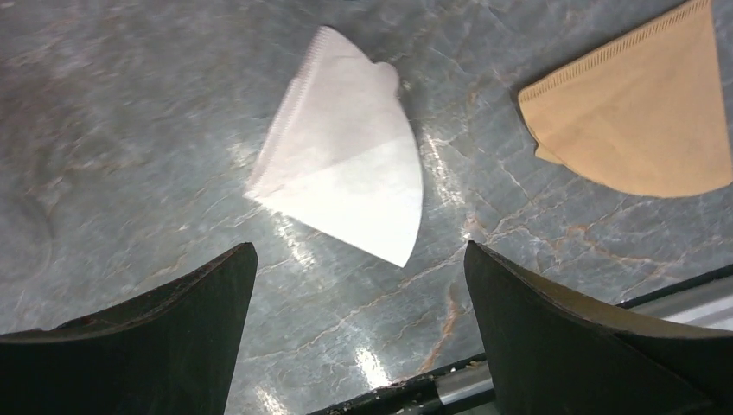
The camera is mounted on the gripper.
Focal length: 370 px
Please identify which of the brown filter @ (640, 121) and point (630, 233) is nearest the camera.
brown filter @ (640, 121)

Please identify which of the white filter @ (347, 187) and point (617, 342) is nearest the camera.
point (617, 342)

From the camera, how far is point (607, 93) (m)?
0.218

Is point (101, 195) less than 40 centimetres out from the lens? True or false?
True

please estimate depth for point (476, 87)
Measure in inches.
8.8

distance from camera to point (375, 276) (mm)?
267

